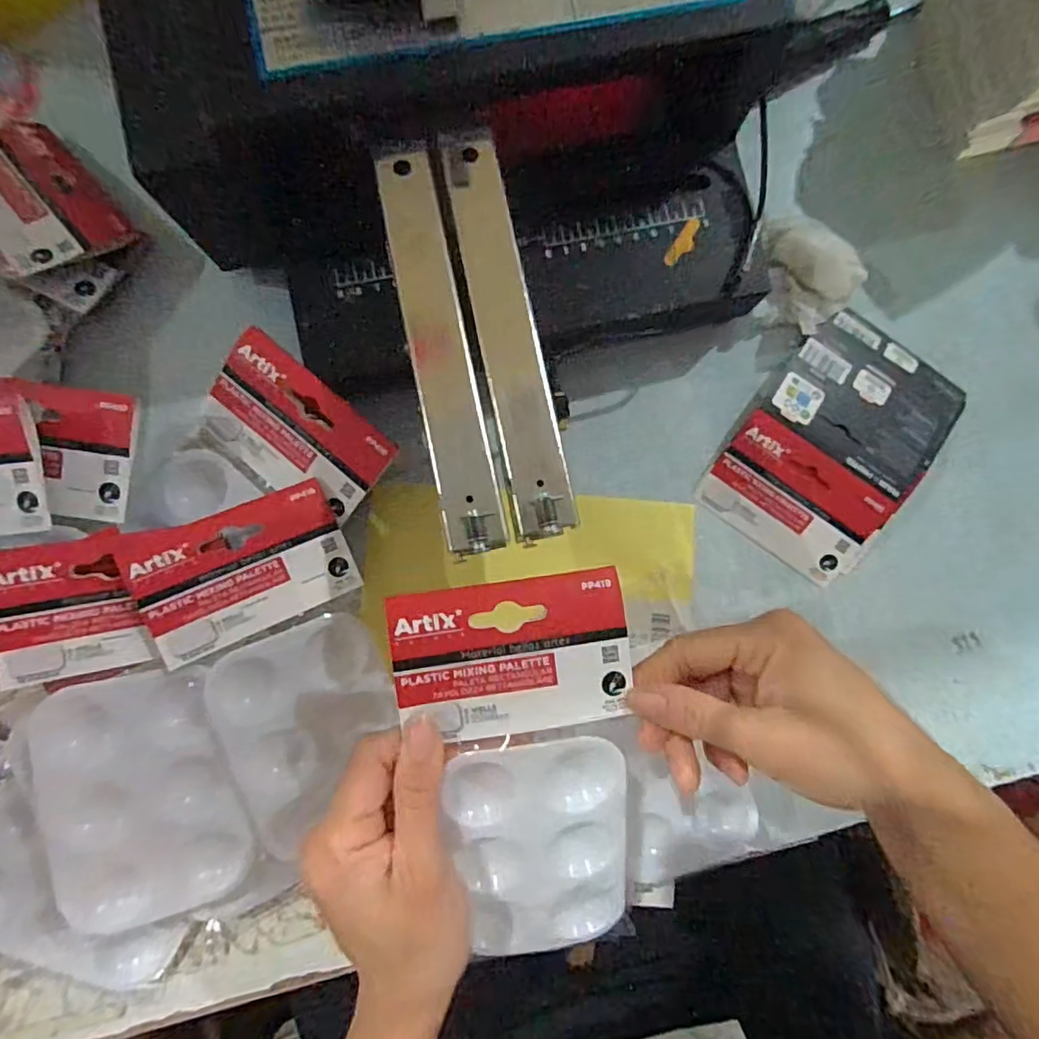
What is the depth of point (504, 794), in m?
0.25
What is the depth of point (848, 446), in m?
0.35
